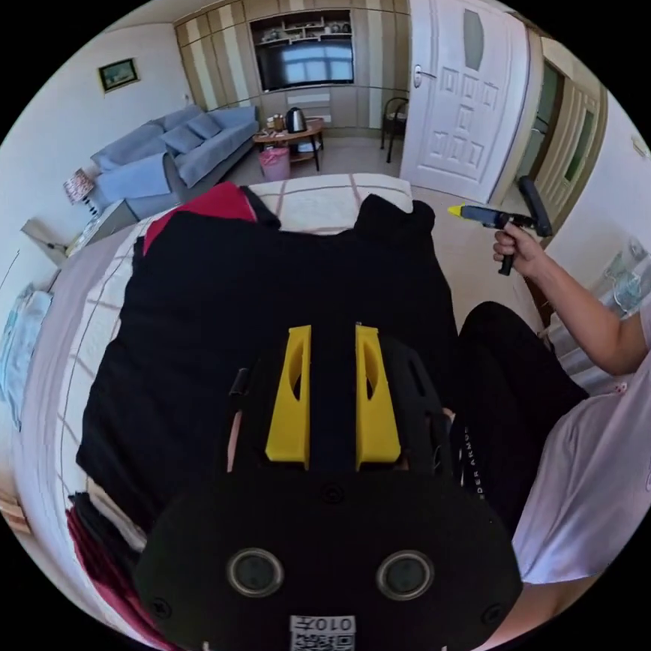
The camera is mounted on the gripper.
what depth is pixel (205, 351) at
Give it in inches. about 11.7 inches
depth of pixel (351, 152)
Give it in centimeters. about 205.4 centimeters
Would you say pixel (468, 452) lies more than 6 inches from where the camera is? yes
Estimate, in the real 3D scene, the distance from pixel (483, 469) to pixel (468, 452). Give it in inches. about 1.9 inches
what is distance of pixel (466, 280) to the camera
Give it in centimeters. about 112.3 centimeters
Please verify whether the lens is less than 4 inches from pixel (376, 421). yes
